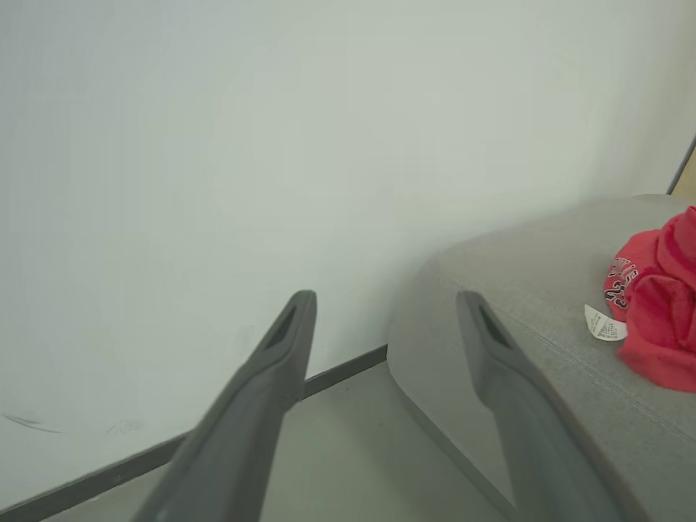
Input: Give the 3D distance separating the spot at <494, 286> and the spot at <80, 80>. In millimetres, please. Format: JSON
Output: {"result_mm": 462}
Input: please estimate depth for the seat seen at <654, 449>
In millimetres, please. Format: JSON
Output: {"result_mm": 278}
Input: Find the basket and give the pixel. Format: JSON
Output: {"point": null}
